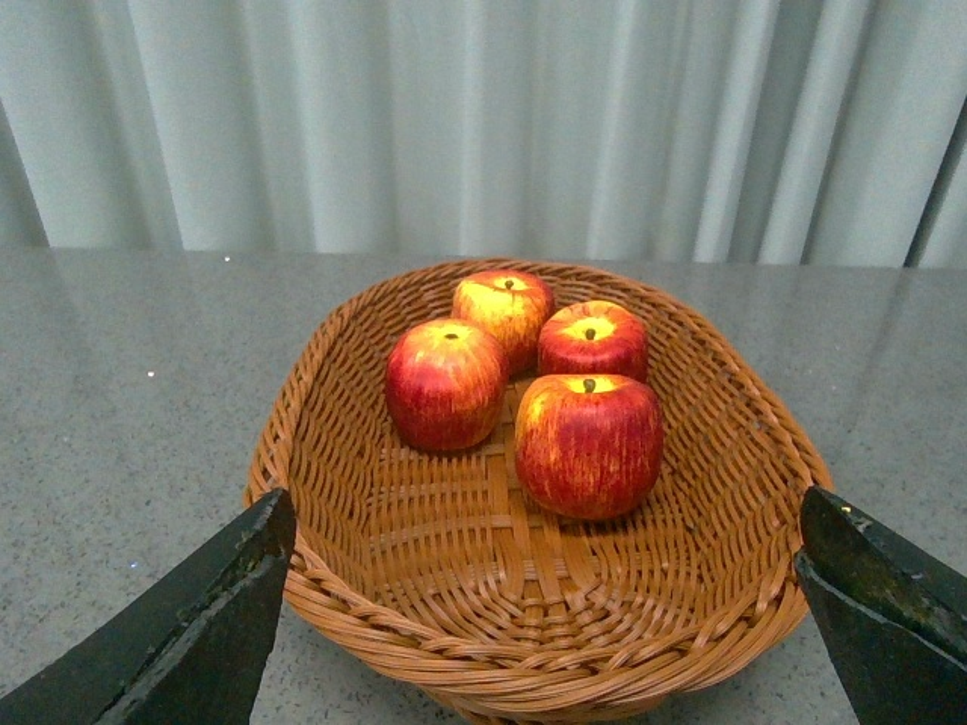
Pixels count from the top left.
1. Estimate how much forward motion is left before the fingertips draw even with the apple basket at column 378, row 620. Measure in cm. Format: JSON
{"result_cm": 4.0}
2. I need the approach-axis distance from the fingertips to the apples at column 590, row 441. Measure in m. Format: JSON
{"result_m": 0.132}
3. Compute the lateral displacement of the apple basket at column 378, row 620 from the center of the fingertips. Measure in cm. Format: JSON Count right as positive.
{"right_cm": -4.0}
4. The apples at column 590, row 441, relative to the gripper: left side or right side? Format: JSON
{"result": "right"}
